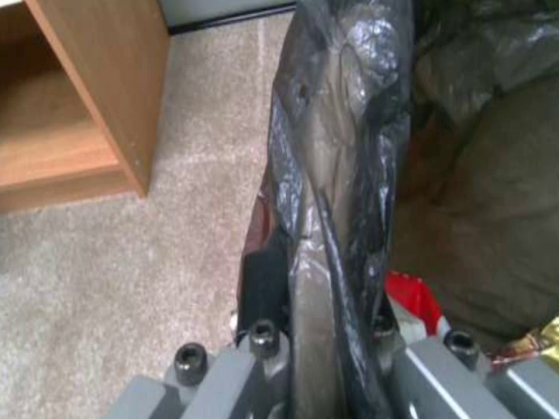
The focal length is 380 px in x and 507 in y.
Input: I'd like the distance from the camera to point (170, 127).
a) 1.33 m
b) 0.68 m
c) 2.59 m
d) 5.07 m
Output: b)
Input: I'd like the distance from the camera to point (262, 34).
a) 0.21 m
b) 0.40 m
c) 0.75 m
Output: c)
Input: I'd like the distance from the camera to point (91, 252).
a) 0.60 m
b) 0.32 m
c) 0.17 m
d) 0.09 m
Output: a)
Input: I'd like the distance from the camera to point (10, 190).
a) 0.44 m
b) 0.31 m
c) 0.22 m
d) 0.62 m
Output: d)
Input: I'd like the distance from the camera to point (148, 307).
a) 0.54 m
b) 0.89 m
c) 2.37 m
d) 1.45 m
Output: a)
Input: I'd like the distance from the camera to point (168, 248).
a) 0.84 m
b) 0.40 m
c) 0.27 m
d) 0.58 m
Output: d)
